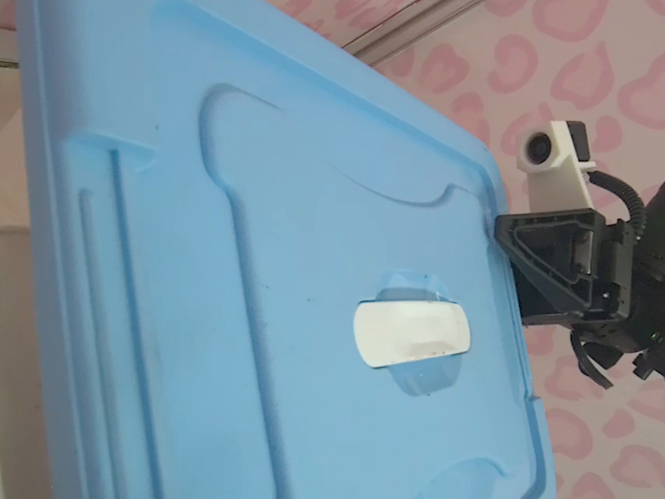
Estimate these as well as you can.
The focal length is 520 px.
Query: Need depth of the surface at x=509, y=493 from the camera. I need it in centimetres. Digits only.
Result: 28
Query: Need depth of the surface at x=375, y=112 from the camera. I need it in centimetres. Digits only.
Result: 26
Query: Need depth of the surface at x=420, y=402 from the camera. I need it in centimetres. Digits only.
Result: 23
